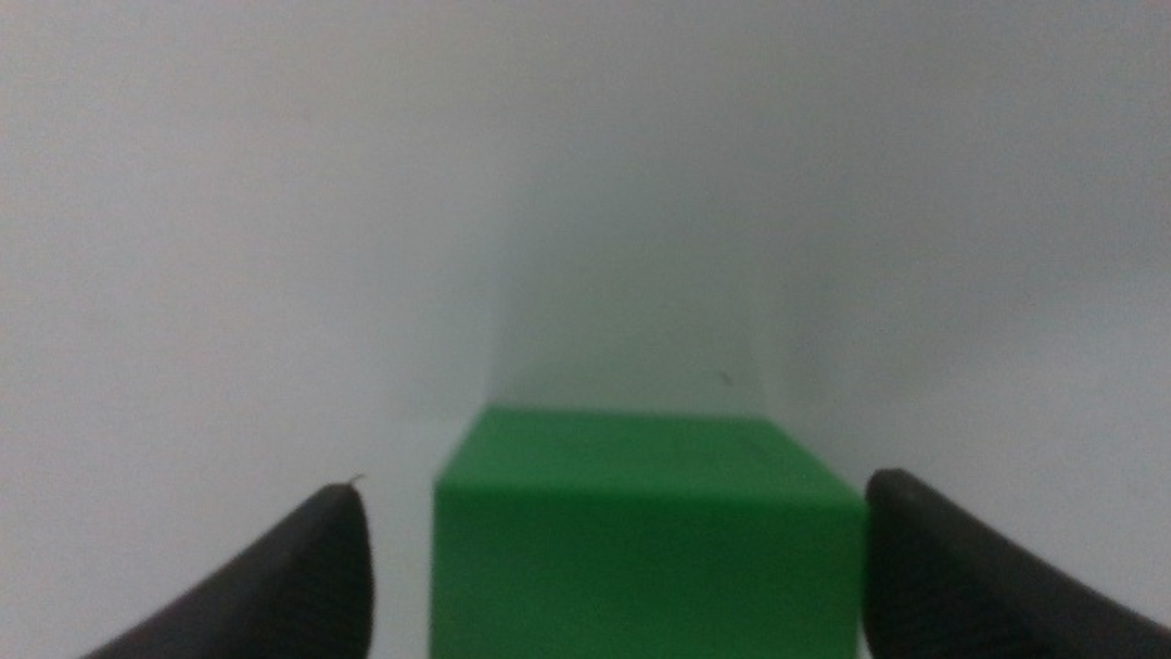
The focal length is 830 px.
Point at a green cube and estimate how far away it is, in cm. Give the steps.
Pixel: (648, 537)
Edge pixels: (434, 533), (862, 533)
Apparent size = 862 - 434 = 428 px
Real size ~ 5.5 cm
Distance = focal length * real size / apparent size = 830 * 5.5 / 428 = 10.7 cm
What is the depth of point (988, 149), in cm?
14.7
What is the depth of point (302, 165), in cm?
14.6
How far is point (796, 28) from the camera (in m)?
0.146
